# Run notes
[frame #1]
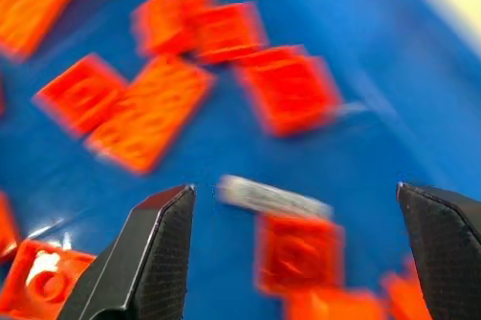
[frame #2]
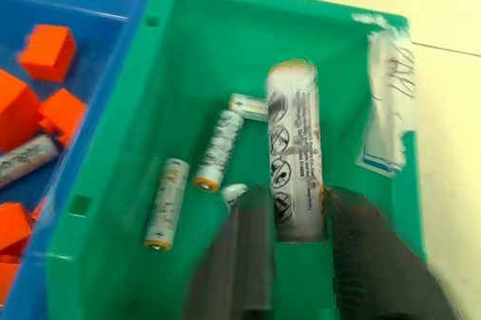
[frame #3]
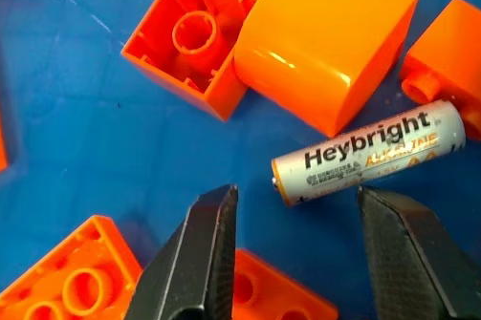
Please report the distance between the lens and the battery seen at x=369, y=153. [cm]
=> 9.9 cm.
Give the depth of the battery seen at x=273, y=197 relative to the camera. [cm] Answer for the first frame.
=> 16.8 cm.
